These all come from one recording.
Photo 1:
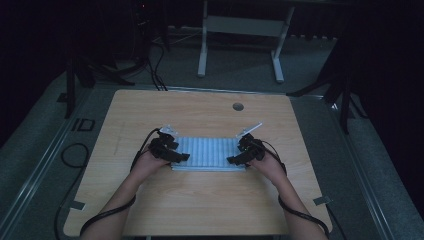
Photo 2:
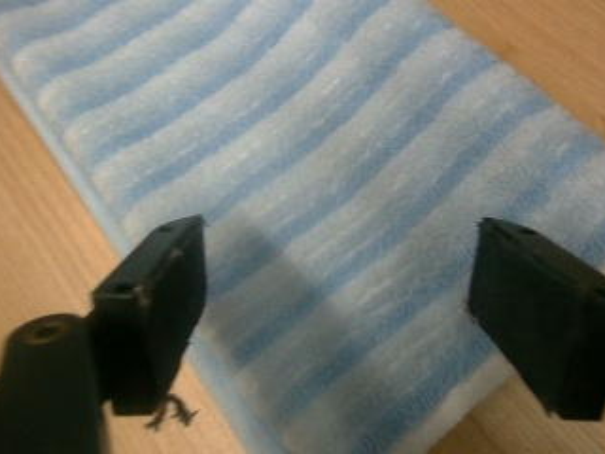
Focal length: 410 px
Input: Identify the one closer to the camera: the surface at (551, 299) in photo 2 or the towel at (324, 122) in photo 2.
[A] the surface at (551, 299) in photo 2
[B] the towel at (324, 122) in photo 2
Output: [A] the surface at (551, 299) in photo 2
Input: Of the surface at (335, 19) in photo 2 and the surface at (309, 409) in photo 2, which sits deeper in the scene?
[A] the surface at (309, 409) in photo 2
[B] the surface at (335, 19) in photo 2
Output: [B] the surface at (335, 19) in photo 2
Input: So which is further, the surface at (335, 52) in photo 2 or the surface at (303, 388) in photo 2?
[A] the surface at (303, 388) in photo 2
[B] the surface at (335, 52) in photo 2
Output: [B] the surface at (335, 52) in photo 2
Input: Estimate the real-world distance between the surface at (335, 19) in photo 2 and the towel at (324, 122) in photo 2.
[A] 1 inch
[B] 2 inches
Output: [B] 2 inches
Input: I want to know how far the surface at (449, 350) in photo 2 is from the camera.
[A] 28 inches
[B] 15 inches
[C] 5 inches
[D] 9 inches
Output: [C] 5 inches
